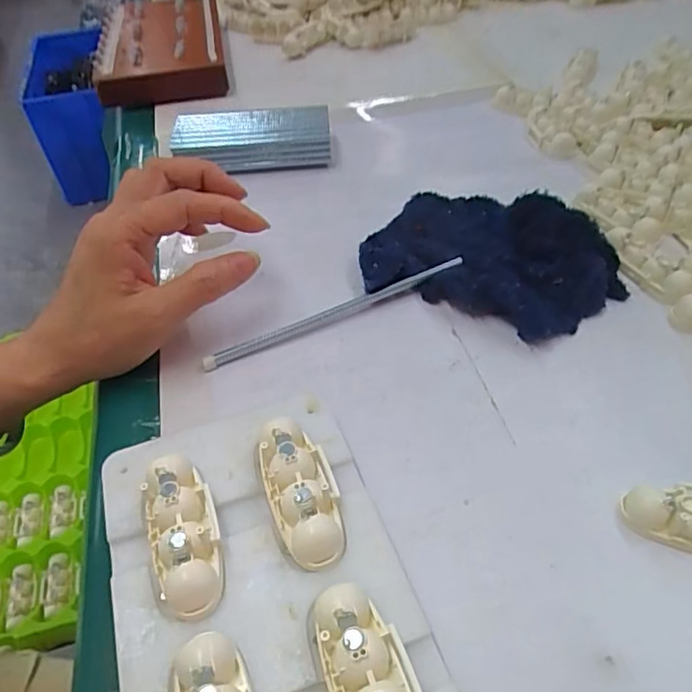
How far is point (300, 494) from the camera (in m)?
0.214
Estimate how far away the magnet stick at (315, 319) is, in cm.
32.5
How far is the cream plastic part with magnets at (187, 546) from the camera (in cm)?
21.4
